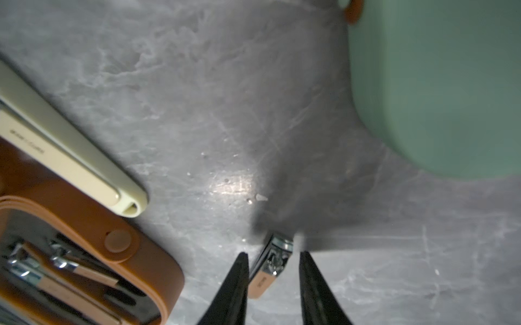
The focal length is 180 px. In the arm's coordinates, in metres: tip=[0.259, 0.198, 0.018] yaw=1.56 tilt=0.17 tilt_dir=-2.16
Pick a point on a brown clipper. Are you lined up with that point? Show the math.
Brown clipper: at (265, 278)
Where the gripper would land: (266, 248)
Error right in the picture: about -0.001 m
Error up in the picture: about -0.021 m
Picture right, in the arm's axes = (cos(yaw), sin(yaw)) = (cos(1.56), sin(1.56)) = (0.011, 1.000)
Picture up, in the arm's axes = (-sin(yaw), cos(yaw)) = (-1.000, 0.011)
Move = error right * picture right + error up * picture up = -0.001 * (0.011, 1.000) + (-0.021) * (-1.000, 0.011) = (0.021, -0.001) m
New position = tip + move = (0.259, 0.198) + (0.021, -0.001) = (0.280, 0.197) m
Length of the move = sqrt(0.021^2 + (-0.001)^2) = 0.021 m
Lined up (within 0.02 m)? 0.021 >= 0.02, so no
